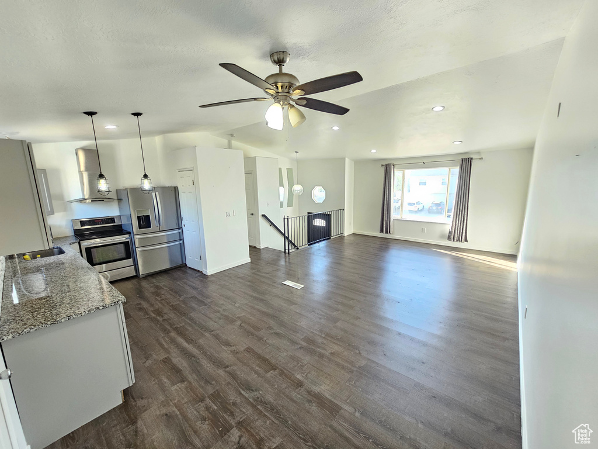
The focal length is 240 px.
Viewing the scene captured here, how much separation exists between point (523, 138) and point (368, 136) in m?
2.76

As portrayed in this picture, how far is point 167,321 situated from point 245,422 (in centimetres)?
183

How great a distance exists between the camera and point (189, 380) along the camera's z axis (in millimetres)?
2088

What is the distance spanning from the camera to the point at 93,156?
13.6 ft

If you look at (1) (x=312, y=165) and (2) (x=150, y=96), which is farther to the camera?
(1) (x=312, y=165)

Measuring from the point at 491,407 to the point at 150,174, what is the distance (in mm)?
5987

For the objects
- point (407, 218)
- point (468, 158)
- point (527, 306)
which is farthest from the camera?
point (407, 218)

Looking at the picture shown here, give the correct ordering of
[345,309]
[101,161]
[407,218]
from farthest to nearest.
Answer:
[407,218] → [101,161] → [345,309]

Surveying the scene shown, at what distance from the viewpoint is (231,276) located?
14.6 ft

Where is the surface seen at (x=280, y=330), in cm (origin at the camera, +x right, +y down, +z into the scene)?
(-21, 124, 277)

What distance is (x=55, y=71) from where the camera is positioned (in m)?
1.73

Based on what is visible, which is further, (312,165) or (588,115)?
(312,165)

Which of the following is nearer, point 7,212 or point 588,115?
point 588,115

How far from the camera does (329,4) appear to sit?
4.49 feet

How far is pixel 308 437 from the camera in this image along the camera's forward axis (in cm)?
160

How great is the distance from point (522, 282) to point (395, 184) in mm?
4277

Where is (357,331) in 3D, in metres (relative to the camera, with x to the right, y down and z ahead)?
(0.67, 1.23, 2.74)

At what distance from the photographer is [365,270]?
15.1ft

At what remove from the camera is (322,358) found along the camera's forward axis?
2318mm

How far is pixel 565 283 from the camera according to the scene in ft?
3.49

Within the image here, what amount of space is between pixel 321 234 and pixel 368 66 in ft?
21.3

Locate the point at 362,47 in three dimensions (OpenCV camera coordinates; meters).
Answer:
(0.50, -1.38, 1.85)

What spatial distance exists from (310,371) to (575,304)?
188cm
